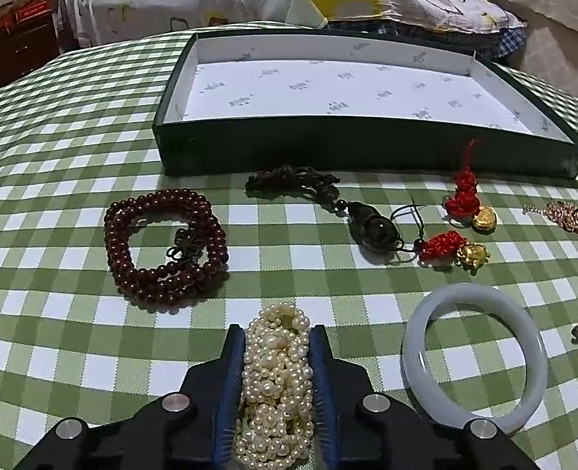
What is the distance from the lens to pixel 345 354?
0.128m

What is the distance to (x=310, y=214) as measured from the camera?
181 millimetres

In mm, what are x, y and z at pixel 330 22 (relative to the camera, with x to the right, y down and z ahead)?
(78, -391, 560)

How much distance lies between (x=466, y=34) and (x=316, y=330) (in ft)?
3.967

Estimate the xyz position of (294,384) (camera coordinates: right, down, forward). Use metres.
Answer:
(0.002, 0.047, 0.104)

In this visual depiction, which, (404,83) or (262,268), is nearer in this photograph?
(262,268)

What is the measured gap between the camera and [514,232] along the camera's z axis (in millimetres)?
181

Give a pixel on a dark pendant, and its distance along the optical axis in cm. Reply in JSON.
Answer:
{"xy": [369, 224], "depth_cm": 16.1}

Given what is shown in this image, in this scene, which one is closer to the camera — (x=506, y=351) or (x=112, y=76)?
(x=506, y=351)

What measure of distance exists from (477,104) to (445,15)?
29.93 inches

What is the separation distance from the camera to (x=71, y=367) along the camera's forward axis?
115 millimetres

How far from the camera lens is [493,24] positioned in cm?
102.7

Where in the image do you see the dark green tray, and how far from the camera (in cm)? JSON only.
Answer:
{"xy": [369, 161], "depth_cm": 20.4}

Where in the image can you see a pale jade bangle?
(475,355)

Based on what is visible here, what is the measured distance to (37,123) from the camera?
10.06 inches

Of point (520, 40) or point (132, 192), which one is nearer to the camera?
point (132, 192)

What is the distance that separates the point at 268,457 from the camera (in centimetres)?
9.3

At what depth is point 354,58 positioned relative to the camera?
35.0 cm

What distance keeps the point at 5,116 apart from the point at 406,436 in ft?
1.427

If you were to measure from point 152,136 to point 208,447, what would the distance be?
0.716ft
